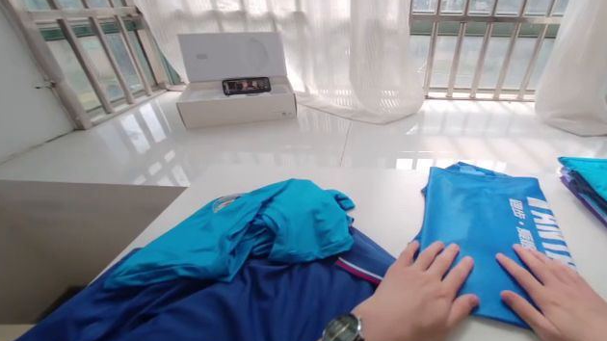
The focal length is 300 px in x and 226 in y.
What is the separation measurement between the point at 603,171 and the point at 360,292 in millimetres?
474

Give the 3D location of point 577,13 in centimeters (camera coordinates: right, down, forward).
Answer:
(83.4, -61.6, 64.0)

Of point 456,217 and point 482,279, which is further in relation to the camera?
point 456,217

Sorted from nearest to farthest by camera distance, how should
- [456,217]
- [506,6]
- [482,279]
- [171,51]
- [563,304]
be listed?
[563,304]
[482,279]
[456,217]
[506,6]
[171,51]

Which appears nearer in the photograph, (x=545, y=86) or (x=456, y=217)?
(x=456, y=217)

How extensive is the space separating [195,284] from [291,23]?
1.030 m

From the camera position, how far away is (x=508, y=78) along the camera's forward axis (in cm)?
98.6

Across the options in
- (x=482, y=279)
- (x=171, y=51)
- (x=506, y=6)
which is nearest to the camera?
(x=482, y=279)

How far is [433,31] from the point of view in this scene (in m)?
0.892

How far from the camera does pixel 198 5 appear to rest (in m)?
1.021

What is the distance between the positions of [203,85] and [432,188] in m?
0.951

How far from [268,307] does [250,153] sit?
1.303m

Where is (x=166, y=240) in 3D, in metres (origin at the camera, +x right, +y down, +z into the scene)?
(-0.187, 0.122, 0.535)

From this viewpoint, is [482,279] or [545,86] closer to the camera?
[482,279]

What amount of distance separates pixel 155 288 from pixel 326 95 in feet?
2.994

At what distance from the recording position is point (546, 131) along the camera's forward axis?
0.851 meters

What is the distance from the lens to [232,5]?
998 mm

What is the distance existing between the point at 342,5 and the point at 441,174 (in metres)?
0.800

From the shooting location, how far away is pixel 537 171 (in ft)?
2.167

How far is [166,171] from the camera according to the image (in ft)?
5.514

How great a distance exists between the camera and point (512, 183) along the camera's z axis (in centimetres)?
53.7

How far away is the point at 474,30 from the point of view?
0.860 metres

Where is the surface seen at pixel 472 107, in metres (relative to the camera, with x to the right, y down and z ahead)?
(0.693, -0.324, 1.089)
